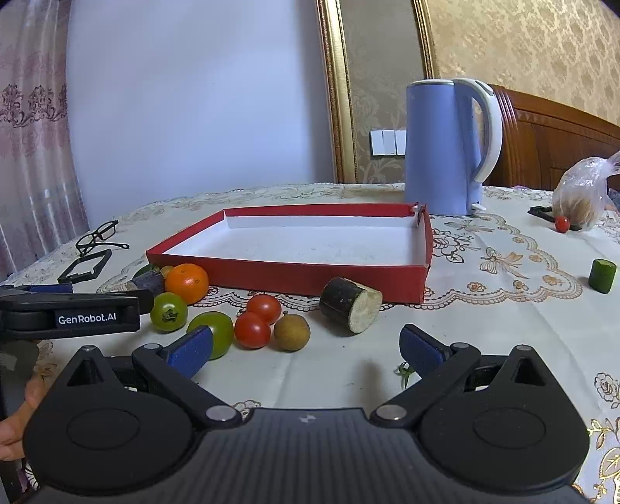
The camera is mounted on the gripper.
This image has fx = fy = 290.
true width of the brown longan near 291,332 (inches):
1
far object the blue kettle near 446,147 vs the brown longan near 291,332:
blue kettle
